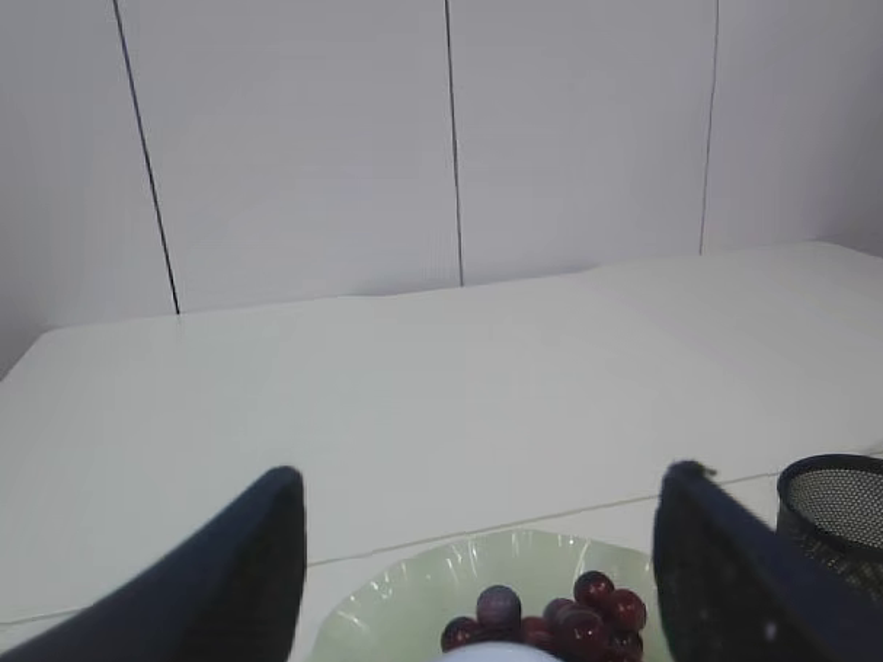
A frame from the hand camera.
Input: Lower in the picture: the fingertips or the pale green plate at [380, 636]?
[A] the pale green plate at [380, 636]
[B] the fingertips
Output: [A]
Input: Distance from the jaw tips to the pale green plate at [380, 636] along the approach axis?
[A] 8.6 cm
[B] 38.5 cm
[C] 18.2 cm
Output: [C]
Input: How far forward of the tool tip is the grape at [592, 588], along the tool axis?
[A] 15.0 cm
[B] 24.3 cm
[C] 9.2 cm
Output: [A]
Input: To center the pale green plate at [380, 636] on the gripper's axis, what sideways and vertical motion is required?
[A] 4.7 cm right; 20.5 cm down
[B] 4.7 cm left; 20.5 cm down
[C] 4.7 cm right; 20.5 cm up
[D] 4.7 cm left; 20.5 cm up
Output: [B]
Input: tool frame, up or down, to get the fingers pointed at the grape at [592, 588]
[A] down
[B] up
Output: [A]
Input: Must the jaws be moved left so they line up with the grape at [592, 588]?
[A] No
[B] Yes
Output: [A]
